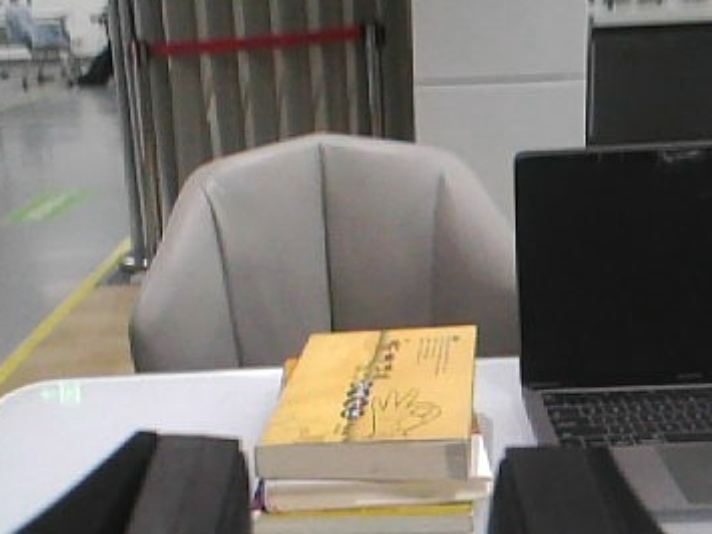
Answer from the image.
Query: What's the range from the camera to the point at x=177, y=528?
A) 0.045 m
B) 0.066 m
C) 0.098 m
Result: C) 0.098 m
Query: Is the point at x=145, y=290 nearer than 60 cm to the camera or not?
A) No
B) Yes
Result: A) No
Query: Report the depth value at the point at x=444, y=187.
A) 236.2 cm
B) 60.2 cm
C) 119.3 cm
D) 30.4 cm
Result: C) 119.3 cm
